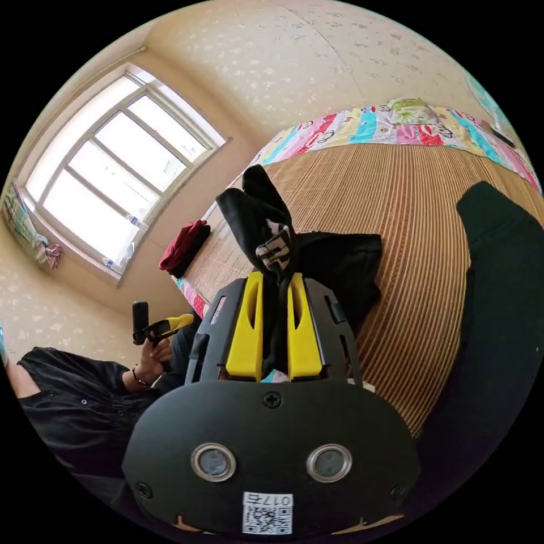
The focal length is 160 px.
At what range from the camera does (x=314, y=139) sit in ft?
2.383

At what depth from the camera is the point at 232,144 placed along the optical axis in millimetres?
1354

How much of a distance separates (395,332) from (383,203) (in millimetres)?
306

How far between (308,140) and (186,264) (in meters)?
1.063

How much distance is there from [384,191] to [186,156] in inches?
76.53

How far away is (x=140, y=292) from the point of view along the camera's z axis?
4.244 feet

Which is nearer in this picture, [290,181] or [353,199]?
[353,199]

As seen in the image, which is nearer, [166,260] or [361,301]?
[361,301]

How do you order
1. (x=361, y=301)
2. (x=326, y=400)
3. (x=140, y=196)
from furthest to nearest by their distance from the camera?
(x=140, y=196) → (x=361, y=301) → (x=326, y=400)

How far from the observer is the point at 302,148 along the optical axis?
729mm

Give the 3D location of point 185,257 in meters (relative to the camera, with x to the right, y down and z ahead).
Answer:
(-0.462, -0.111, 0.770)

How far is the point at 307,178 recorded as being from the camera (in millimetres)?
541

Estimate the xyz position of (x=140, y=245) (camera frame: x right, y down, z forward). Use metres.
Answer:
(-1.266, -0.315, 1.199)

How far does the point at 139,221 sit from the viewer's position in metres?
1.193

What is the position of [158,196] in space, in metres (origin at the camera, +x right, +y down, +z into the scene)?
(-1.144, -0.823, 1.236)

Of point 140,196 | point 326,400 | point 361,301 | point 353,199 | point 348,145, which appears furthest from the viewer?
point 140,196

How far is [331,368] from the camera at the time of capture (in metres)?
0.059

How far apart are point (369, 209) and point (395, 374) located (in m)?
0.358

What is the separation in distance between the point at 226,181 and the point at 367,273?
1.714 meters

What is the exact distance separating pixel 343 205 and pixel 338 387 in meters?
0.445

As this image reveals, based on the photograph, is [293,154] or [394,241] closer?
[394,241]

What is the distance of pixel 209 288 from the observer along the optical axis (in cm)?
57.2

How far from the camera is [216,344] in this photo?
68 mm
